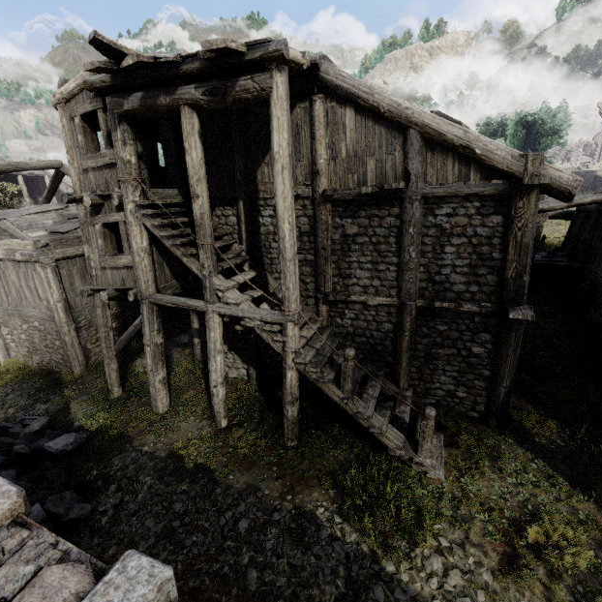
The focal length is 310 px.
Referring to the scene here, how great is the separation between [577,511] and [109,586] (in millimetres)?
8444

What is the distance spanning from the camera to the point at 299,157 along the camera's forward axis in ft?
28.0

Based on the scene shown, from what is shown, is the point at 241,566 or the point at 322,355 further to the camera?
the point at 322,355

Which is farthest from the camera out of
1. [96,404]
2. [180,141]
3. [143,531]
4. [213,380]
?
[96,404]

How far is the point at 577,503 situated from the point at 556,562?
1.53 metres

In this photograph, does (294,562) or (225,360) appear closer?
(294,562)

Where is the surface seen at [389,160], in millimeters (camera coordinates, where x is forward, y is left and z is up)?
(7779, -2226, 3541)

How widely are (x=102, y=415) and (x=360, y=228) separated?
10190 mm

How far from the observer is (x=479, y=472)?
737 cm

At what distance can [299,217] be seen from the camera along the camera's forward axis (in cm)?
902

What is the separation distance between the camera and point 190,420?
32.6ft

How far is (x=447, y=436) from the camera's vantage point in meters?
8.41

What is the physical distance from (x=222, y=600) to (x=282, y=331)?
5.31 metres

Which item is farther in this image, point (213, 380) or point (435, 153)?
point (213, 380)

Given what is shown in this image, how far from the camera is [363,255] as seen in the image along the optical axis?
8.70 meters

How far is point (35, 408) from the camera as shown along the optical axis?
11.3 metres

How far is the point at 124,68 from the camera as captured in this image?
6.17m

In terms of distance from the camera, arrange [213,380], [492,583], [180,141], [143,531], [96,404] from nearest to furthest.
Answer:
[492,583] < [143,531] < [213,380] < [180,141] < [96,404]

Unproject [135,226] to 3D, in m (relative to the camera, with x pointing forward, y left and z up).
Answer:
(8.47, 4.54, 2.04)

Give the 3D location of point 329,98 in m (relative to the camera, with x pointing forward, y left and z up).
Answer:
(7.81, -0.72, 5.14)

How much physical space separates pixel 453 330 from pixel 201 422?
7.99 metres

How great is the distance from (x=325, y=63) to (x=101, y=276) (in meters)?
8.86

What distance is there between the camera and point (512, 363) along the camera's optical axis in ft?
26.3
